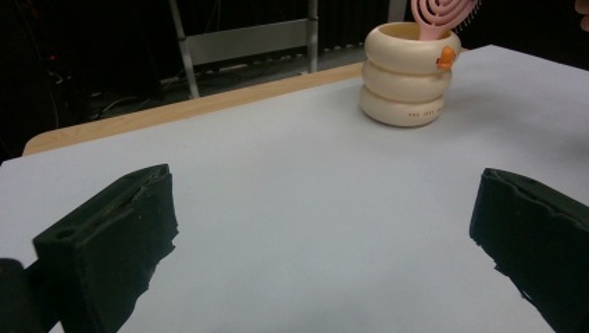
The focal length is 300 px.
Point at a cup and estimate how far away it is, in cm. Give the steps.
Position in the image: (407, 65)
Edges: (364, 64), (449, 85)
Apparent span = √((449 − 364)² + (85 − 64)²) = 88 px
True span ≈ 9.6 cm
Depth = focal length × true span ÷ apparent span = 300 × 9.6 ÷ 88 = 32.7 cm
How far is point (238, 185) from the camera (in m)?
0.286
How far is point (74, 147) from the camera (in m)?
0.344
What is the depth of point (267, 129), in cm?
36.6
